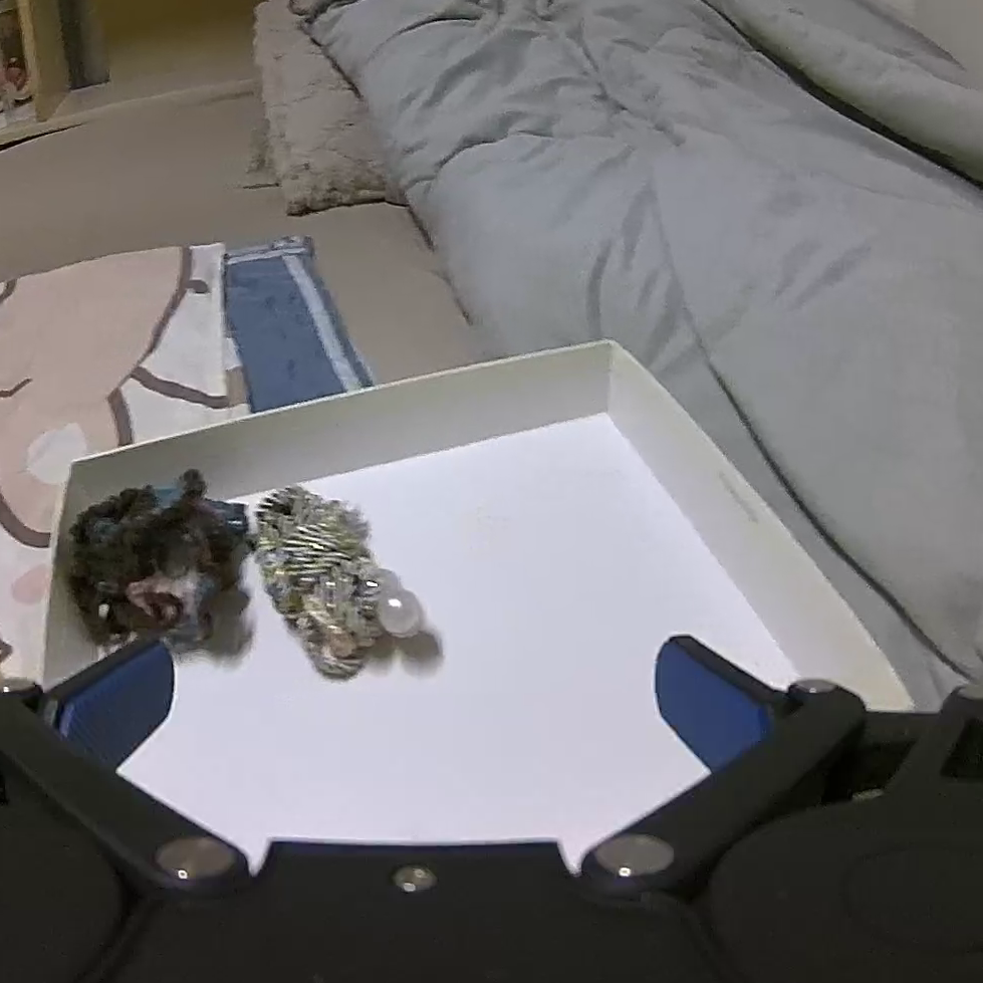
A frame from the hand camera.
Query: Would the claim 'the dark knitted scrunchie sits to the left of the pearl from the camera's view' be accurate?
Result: yes
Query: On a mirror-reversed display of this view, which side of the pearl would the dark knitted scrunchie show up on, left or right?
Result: right
